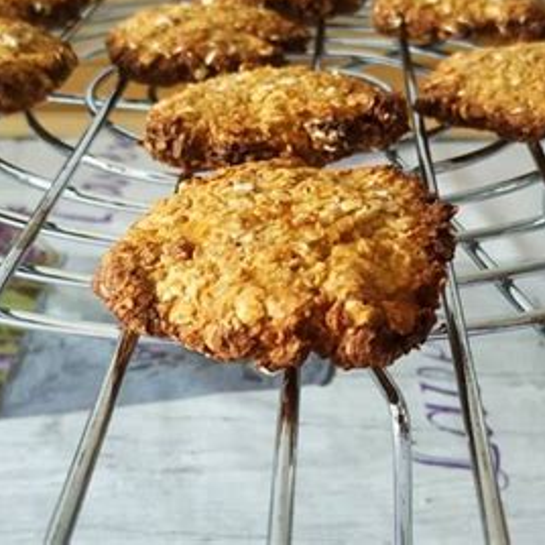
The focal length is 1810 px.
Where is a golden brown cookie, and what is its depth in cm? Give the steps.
Position in the image: (285, 267)
Endpoints: (98, 275), (448, 259)
Size in pixels = √((448 - 98)² + (275 - 259)²) = 350 px
Physical size ≈ 6.5 cm
Distance = focal length × physical size / size in pixels = 1810 × 6.5 / 350 = 33.6 cm
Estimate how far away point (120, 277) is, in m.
0.34
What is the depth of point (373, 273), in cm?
33.1
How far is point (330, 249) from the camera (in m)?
0.34
